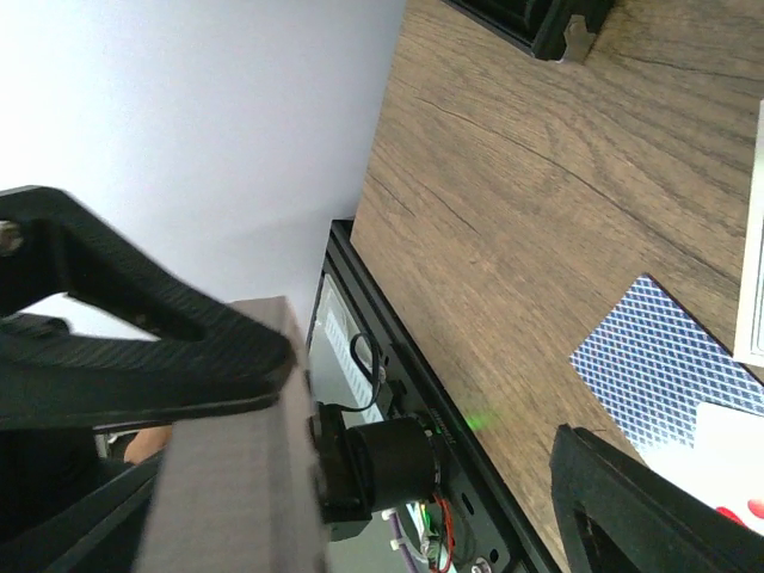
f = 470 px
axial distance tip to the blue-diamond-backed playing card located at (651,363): 0.103 m.
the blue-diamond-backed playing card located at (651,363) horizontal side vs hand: Right.
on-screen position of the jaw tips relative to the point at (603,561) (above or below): Above.
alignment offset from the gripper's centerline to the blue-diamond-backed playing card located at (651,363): Right: 0.119 m, down: 0.047 m.
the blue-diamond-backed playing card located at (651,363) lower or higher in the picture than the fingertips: Higher.
